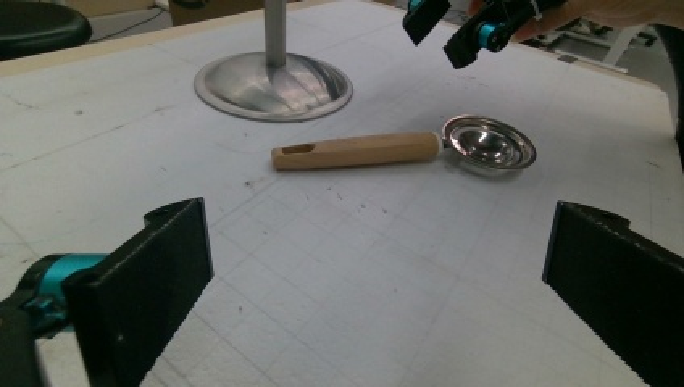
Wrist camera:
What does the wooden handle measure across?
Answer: About 20 mm
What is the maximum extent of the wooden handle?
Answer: About 124 mm
